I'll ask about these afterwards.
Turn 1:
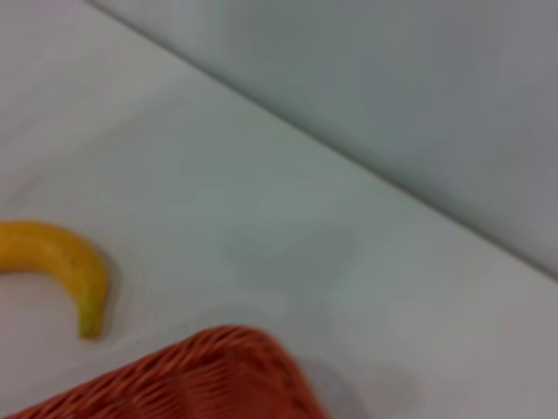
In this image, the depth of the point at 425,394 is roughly 0.341 m.
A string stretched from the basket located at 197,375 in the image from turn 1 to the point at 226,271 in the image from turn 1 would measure 0.119 m.
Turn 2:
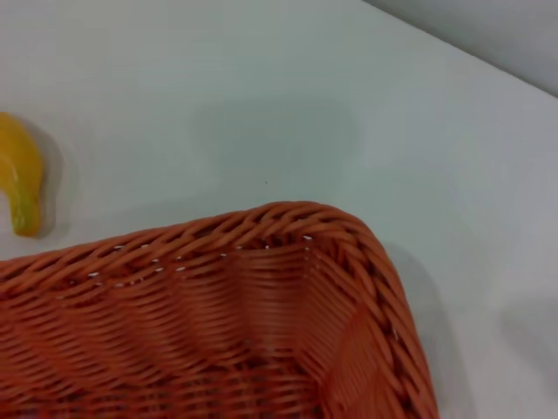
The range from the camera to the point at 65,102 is 0.338 m.
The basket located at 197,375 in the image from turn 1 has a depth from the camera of 0.289 m.
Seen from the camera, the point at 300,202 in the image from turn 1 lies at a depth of 0.439 m.
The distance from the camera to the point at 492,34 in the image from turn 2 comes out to 0.331 m.
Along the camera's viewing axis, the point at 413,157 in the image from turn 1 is 0.413 m out.
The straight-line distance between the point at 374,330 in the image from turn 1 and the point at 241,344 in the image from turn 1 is 0.121 m.
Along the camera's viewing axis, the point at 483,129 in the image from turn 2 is 0.324 m out.
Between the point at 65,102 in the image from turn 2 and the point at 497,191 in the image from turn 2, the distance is 0.269 m.
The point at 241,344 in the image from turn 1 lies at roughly 0.285 m from the camera.
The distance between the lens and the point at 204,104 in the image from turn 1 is 0.520 m.
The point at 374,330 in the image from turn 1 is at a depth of 0.369 m.
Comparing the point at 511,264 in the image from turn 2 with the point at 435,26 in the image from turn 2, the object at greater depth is the point at 435,26 in the image from turn 2.
